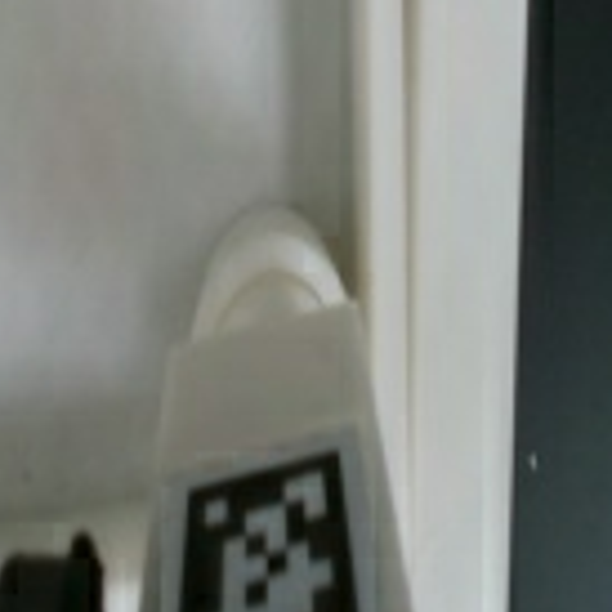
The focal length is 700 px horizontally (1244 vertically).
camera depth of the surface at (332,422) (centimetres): 9.9
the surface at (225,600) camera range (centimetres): 8.4
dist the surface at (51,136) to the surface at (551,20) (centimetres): 11.1
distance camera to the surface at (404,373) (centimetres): 13.4
